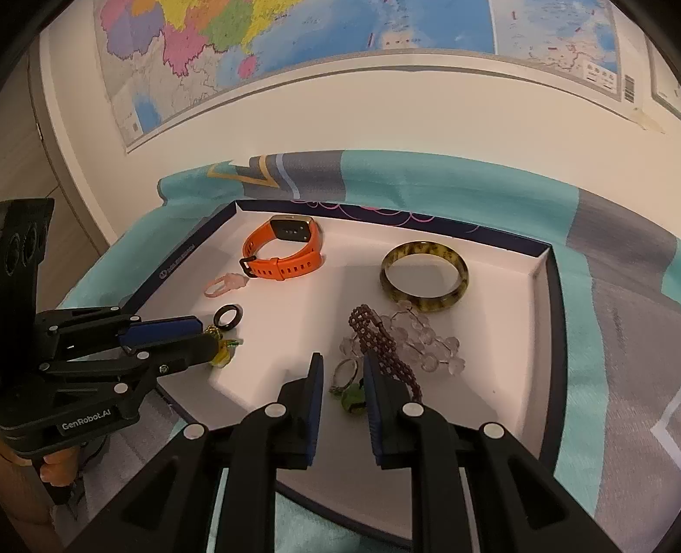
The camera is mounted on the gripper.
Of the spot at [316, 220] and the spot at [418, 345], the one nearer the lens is the spot at [418, 345].
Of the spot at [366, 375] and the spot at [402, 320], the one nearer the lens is the spot at [366, 375].
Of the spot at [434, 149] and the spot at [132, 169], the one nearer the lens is the spot at [434, 149].
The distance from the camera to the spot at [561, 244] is 0.20m.
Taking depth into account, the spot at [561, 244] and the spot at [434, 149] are 0.17m apart.
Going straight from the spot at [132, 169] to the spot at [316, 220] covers 0.66m.
